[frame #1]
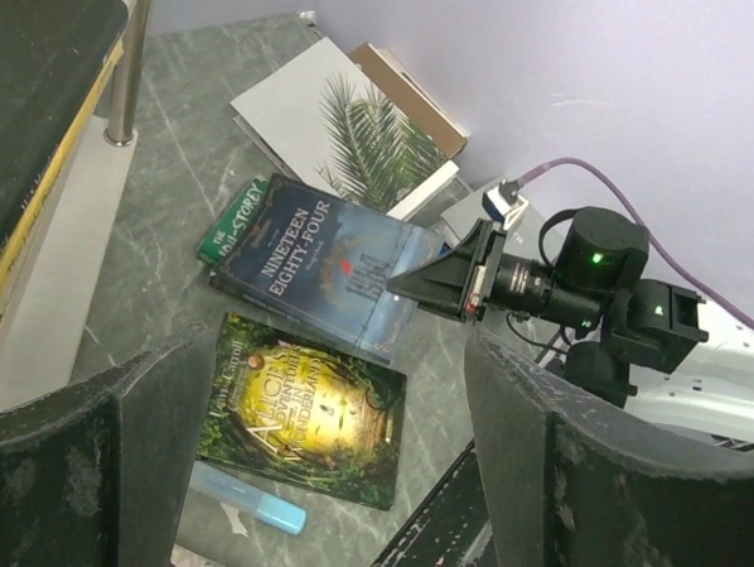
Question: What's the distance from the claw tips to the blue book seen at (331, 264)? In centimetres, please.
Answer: 43.9

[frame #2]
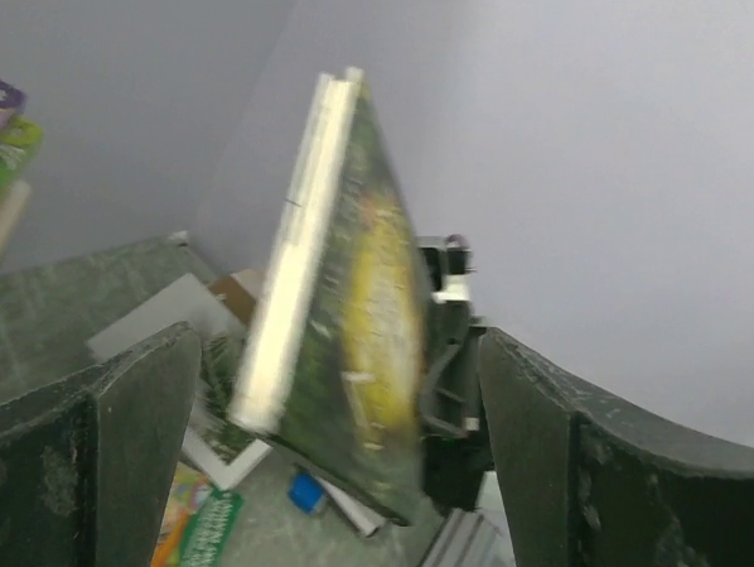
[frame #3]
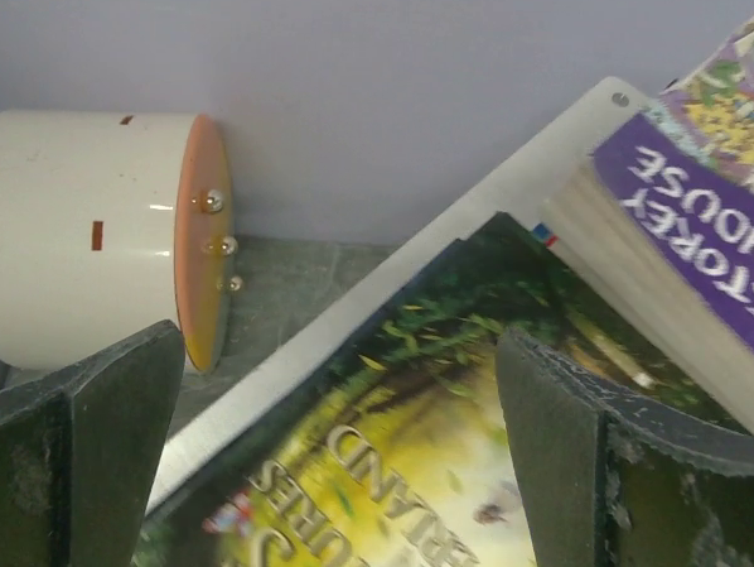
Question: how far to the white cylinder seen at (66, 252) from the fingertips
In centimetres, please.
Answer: 32.8

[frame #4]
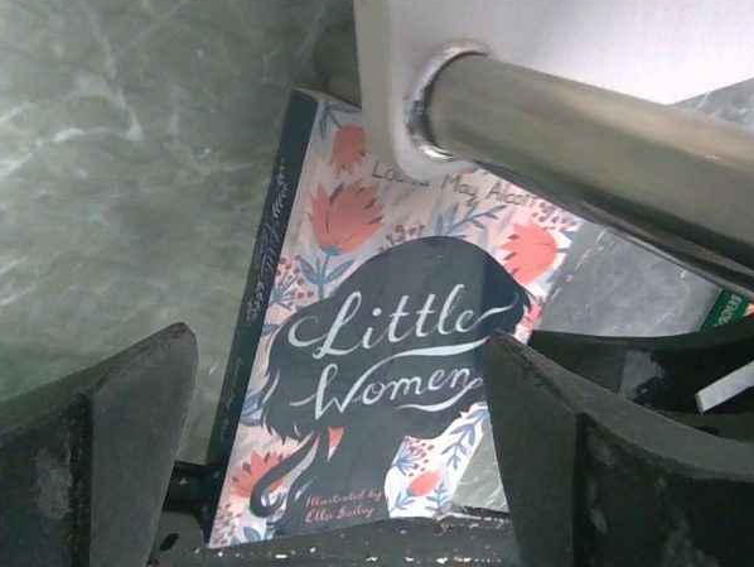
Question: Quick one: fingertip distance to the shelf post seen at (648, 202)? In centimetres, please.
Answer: 8.5

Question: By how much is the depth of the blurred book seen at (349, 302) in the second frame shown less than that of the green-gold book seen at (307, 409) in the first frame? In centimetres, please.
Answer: 35.1

